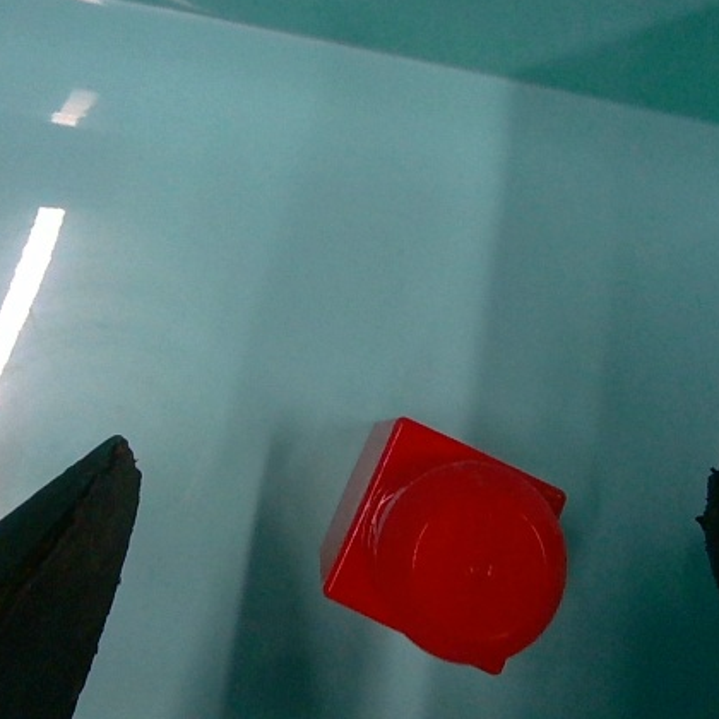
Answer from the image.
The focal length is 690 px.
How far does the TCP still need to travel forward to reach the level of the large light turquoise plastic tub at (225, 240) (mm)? 59 mm.
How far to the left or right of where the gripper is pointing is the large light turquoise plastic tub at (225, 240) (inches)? Left: 1.5 in.
